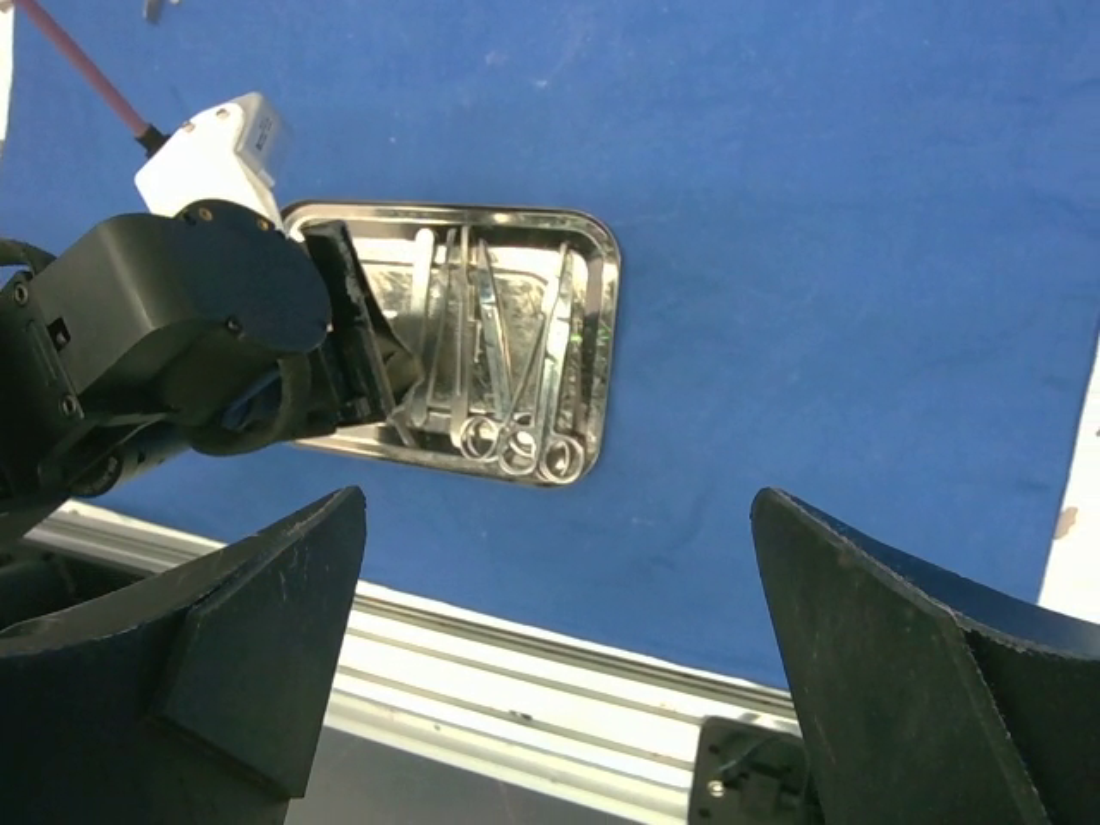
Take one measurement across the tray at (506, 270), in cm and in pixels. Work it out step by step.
Actual size ≈ 16.4 cm
Edge pixels: (442, 467), (453, 206)
Apparent size = √((453 − 442)² + (467 − 206)²) = 261 px
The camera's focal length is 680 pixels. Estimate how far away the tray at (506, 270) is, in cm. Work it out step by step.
Depth = focal length × actual size / apparent size = 680 × 16.4 / 261 = 42.7 cm
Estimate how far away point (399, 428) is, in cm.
44.3
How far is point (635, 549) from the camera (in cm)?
40.5
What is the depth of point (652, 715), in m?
0.413
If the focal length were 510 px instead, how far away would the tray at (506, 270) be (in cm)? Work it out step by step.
Depth = focal length × actual size / apparent size = 510 × 16.4 / 261 = 32.0 cm
